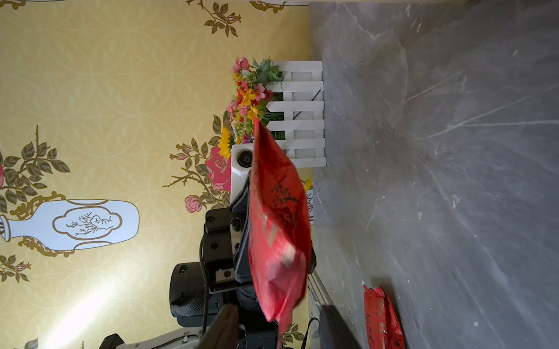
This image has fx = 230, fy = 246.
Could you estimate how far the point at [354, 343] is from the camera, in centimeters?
about 6.5 centimeters

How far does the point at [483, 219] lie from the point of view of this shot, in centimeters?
about 16.4 centimeters

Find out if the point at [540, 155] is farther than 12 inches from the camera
no

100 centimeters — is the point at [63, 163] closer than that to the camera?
yes

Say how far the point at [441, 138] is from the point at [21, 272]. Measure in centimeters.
about 92.9 centimeters

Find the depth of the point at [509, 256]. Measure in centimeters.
about 14.8 centimeters

